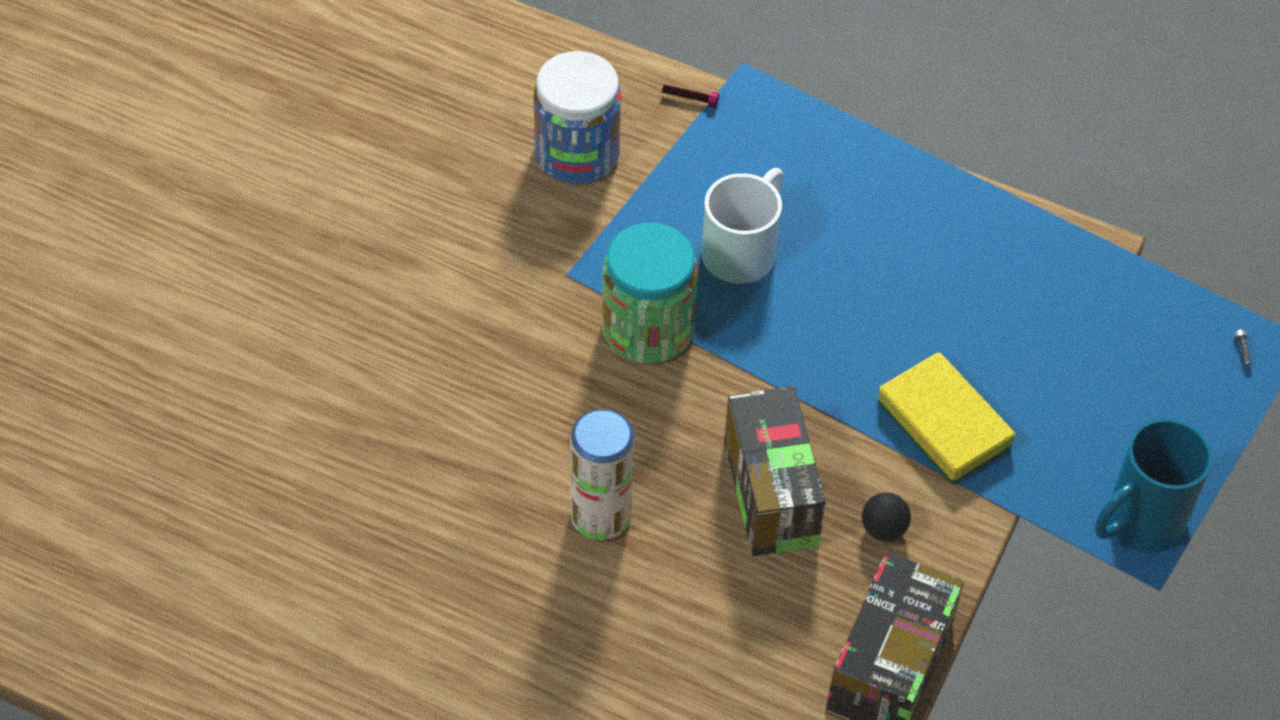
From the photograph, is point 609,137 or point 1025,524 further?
point 1025,524

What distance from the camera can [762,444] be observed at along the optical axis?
2.099 m

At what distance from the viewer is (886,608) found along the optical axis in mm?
2007

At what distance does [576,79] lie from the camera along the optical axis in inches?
89.98

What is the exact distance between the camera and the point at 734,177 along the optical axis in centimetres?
226.3

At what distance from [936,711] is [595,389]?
1.041 m

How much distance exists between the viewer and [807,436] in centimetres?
210.4

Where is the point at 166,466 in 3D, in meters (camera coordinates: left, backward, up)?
(0.419, -2.159, -0.094)

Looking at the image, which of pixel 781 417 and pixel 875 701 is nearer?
pixel 875 701

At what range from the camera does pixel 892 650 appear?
1.985m

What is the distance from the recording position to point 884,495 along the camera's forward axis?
2113mm

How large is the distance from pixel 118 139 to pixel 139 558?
47.4 cm

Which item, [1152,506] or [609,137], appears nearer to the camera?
[1152,506]

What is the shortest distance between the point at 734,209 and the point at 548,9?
1510mm

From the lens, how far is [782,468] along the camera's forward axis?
6.841 ft

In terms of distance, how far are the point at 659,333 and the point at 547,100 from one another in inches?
10.01

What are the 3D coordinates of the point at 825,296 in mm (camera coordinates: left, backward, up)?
(-173, -2281, 59)
